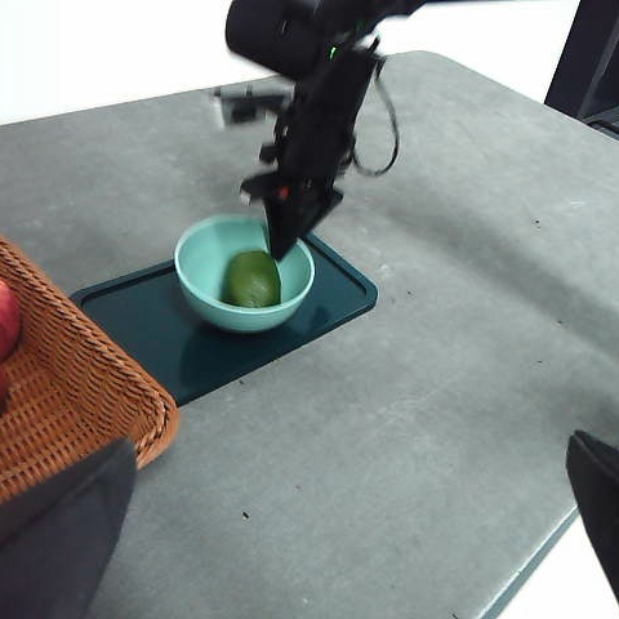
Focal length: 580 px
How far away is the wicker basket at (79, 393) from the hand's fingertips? Approx. 388 millimetres
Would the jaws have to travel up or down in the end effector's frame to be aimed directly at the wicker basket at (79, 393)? Down
